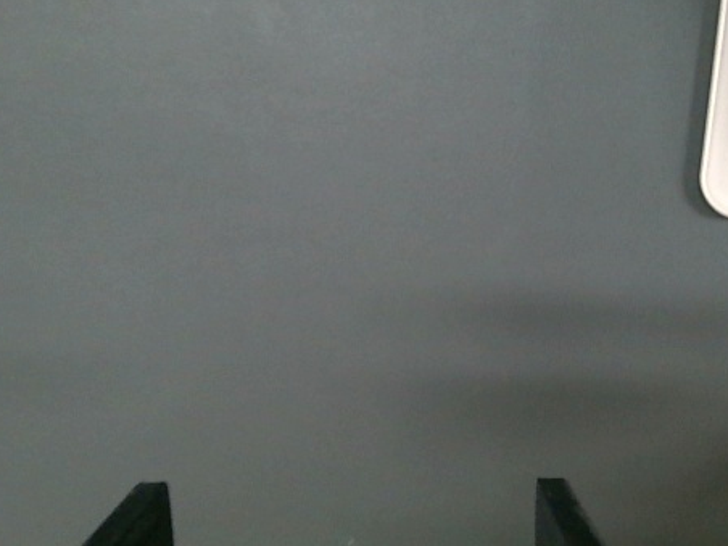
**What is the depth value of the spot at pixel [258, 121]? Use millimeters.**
527

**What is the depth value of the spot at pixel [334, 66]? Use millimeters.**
509

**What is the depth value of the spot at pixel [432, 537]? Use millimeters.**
594

